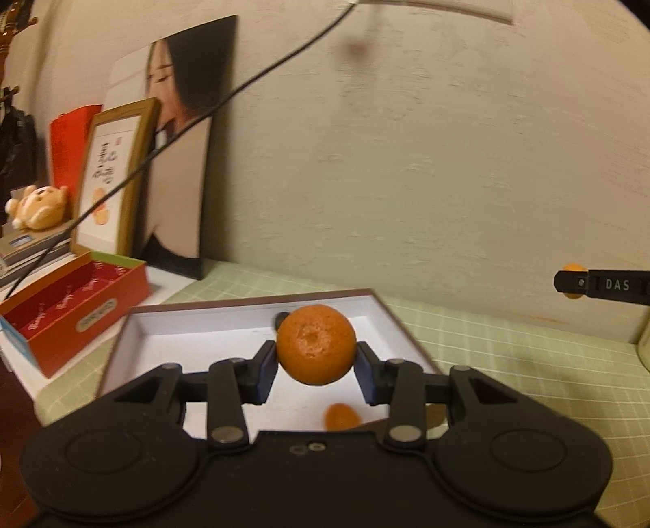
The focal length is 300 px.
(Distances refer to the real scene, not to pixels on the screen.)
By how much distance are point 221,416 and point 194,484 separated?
0.02 metres

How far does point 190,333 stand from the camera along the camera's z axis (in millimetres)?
366

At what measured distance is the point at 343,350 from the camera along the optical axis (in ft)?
0.45

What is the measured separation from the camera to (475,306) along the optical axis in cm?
47.0

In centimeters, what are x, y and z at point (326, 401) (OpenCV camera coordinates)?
(0.7, 12.7, 28.8)

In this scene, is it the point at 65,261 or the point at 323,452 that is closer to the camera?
the point at 323,452

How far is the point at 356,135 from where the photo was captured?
1.407 ft

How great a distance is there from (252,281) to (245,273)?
0.091 ft

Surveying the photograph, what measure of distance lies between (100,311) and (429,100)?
0.56m

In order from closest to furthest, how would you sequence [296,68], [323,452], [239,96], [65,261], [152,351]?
[323,452], [152,351], [296,68], [239,96], [65,261]

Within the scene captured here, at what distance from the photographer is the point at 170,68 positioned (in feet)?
1.43

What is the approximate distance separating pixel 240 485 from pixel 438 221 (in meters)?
0.46

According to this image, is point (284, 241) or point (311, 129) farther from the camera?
point (284, 241)

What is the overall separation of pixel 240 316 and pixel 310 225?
8.35 inches

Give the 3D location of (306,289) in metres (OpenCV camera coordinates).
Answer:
(-0.021, 0.021, 0.488)

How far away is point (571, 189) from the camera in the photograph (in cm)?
33.7

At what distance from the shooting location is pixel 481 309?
1.536 feet

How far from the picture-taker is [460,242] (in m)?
0.44

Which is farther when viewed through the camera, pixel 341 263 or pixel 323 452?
pixel 341 263

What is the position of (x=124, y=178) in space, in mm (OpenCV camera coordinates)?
(-372, -187, 468)

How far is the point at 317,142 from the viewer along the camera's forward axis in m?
0.45

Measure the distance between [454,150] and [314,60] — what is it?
0.860 ft

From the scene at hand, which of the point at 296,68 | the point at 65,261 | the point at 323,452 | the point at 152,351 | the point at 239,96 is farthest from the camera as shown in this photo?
the point at 65,261
